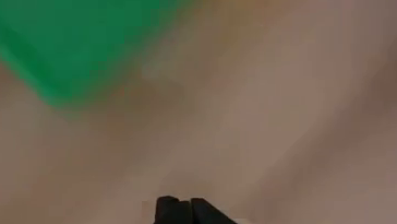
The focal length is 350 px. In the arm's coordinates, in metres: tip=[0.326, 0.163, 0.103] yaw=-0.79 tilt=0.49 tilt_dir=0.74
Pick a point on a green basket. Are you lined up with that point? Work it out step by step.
Green basket: pixel (61, 17)
Where the gripper would land: (174, 211)
Gap right in the picture ≈ -0.072 m
Gap up in the picture ≈ 0.121 m
Picture right, in the arm's axes = (cos(yaw), sin(yaw)) = (cos(-0.79), sin(-0.79)) = (0.704, -0.710)
Picture up, in the arm's axes = (-sin(yaw), cos(yaw)) = (0.710, 0.704)
Move = gap right × picture right + gap up × picture up = -0.072 × (0.704, -0.710) + 0.121 × (0.710, 0.704) = (0.035, 0.136) m
New position = tip + move = (0.326, 0.163) + (0.035, 0.136) = (0.361, 0.299) m
Length of the move = √(0.035² + 0.136²) = 0.140 m
Lined up (within 0.02 m)? 0.140 ≥ 0.02, so no
